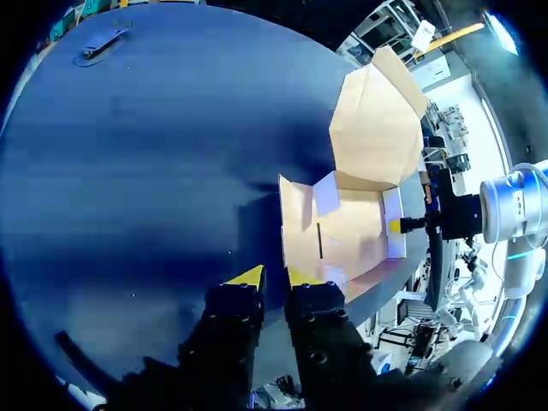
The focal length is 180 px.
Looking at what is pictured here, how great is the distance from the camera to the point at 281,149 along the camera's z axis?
208 mm

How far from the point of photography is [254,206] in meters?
0.177

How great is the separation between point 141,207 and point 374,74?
0.887 feet

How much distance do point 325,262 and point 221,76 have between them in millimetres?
271

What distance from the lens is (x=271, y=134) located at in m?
0.206

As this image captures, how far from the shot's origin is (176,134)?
0.149 meters

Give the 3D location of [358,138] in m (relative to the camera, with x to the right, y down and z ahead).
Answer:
(0.092, -0.070, 0.178)

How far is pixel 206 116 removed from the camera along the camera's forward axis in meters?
0.168

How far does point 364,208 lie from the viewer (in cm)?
27.2

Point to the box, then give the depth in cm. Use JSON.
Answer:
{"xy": [342, 236], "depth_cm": 23.3}

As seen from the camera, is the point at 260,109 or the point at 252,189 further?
the point at 260,109

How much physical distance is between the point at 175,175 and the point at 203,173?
0.086ft

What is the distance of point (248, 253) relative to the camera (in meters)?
0.165

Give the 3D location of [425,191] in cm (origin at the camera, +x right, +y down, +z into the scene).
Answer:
(329.1, -21.4, 297.4)

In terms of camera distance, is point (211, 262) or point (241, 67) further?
point (241, 67)

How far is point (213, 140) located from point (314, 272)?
18.2 centimetres

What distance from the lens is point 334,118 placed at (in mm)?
151

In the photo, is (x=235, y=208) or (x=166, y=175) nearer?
(x=166, y=175)
